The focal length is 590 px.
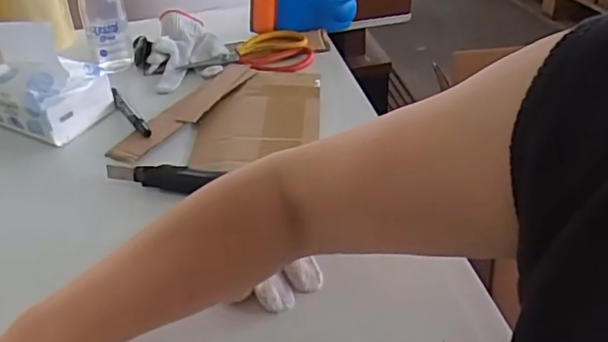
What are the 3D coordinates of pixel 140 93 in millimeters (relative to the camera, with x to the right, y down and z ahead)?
(-210, -100, 735)

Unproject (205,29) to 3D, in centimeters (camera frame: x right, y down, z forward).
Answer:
(-15.0, -21.6, 87.8)

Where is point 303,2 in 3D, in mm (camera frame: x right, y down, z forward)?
(-1, -241, 833)

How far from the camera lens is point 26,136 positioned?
2.190 ft

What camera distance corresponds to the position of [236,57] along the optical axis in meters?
0.79

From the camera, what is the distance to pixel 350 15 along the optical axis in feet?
2.86

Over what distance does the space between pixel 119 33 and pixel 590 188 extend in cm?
67.1

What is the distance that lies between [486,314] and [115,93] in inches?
19.99

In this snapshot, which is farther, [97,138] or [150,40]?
[150,40]

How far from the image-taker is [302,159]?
40.6 cm

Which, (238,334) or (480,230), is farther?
(238,334)

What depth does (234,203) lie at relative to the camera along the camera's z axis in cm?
39.5

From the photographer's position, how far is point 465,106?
0.35 m

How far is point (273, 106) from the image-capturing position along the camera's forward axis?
699mm

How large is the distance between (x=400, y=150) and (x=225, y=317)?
190mm

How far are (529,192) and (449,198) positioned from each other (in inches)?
3.32

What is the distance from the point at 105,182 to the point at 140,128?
8.7 centimetres

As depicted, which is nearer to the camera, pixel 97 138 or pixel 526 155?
pixel 526 155

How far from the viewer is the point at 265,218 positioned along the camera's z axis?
400 millimetres

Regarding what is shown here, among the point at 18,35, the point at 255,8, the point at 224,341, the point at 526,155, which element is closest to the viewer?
the point at 526,155

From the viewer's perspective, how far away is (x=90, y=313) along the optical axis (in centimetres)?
36.5

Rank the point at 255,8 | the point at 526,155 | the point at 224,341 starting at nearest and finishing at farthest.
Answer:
the point at 526,155
the point at 224,341
the point at 255,8

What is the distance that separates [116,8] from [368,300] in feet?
1.82
